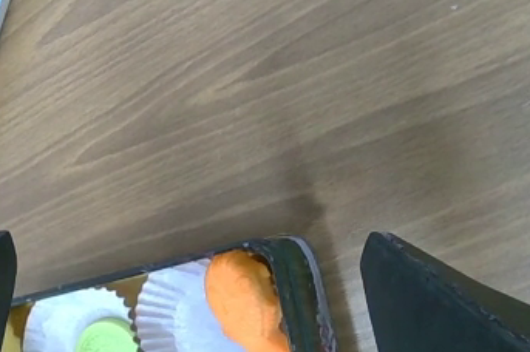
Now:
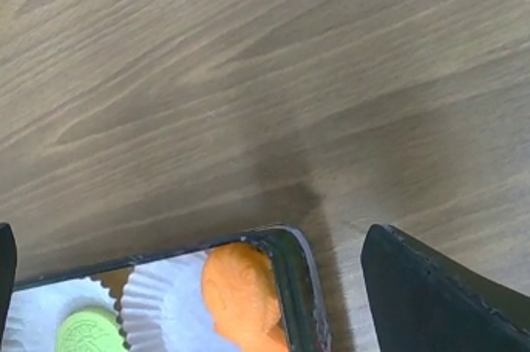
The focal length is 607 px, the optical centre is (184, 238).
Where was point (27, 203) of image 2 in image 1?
[48, 220]
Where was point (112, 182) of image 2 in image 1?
[127, 199]
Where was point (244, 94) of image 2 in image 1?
[249, 113]
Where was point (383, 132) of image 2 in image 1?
[380, 144]
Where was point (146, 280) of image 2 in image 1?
[158, 289]
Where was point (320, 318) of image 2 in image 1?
[324, 323]
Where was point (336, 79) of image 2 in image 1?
[334, 96]
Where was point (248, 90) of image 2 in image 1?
[252, 109]
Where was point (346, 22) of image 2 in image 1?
[343, 43]
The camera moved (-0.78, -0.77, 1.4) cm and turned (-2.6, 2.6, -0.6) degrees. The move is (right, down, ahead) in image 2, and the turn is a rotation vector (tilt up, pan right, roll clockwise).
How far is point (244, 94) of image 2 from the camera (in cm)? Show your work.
In image 1: (249, 113)
Lens distortion: small
Without the rotation = (249, 113) rotated by (2.6, -2.6, 0.6) degrees = (223, 85)
Shift in x = 223 - 244 = -21 px
Pixels from centre = 223 - 184 = 39 px
Depth = (focal length * move right - pixels from centre * move ahead) / shift = (607 * (-0.78) - 39 * 1.4) / (-21) = (-473.46 - 54.6) / (-21) = -528.06 / (-21) = 25.1 cm
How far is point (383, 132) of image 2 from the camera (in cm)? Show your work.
In image 1: (380, 144)
Lens distortion: small
Without the rotation = (380, 144) rotated by (2.6, -2.6, 0.6) degrees = (353, 119)
Shift in x = 353 - 383 = -30 px
Pixels from centre = 353 - 184 = 169 px
Depth = (focal length * move right - pixels from centre * move ahead) / shift = (607 * (-0.78) - 169 * 1.4) / (-30) = (-473.46 - 236.6) / (-30) = -710.06 / (-30) = 23.7 cm
